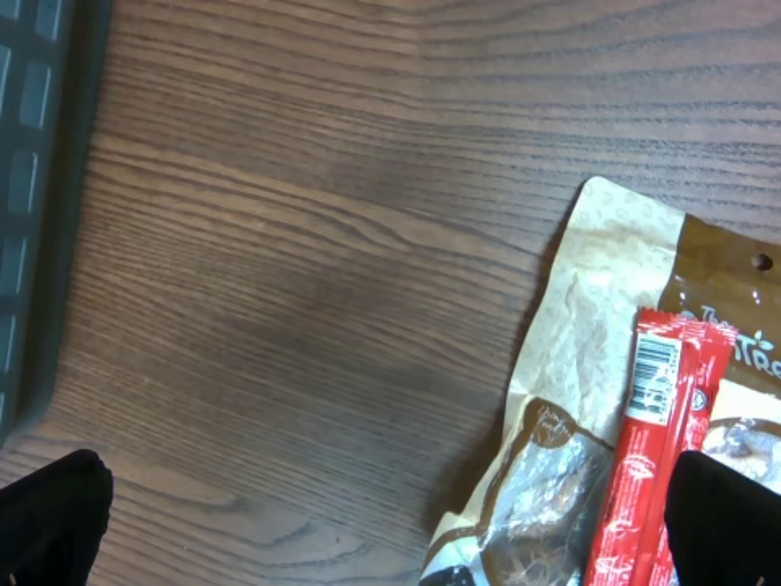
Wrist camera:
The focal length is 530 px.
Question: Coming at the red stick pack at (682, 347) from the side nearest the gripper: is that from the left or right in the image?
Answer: left

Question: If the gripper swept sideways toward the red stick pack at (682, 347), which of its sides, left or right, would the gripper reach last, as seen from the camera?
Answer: right

